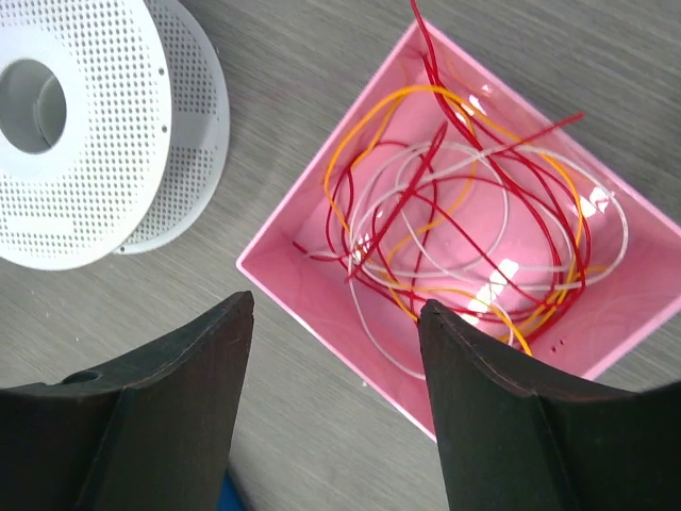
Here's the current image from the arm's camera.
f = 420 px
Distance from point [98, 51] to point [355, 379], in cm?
25.9
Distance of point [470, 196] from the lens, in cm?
25.2
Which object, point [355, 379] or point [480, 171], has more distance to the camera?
point [355, 379]
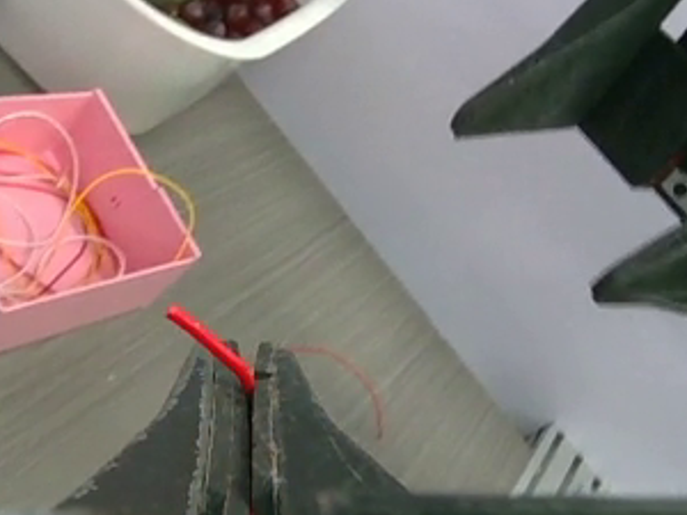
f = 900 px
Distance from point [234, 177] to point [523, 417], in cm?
40.5
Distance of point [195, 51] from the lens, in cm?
65.0
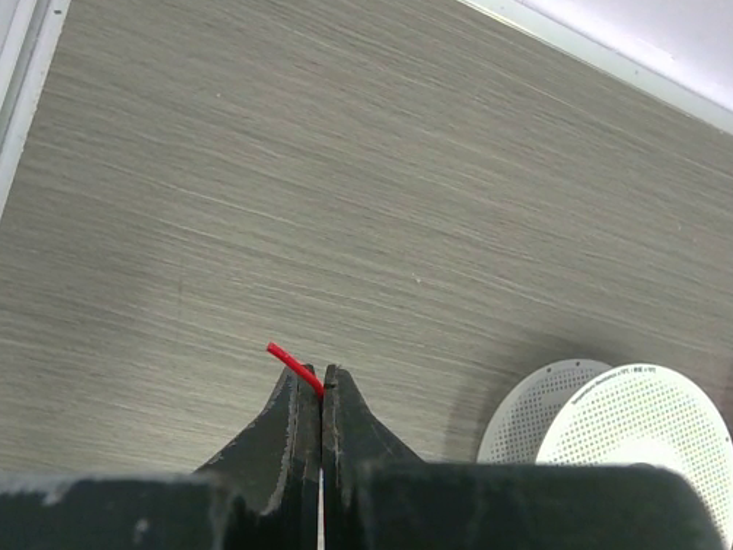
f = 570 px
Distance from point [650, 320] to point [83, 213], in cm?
47.0
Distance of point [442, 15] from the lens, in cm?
46.7
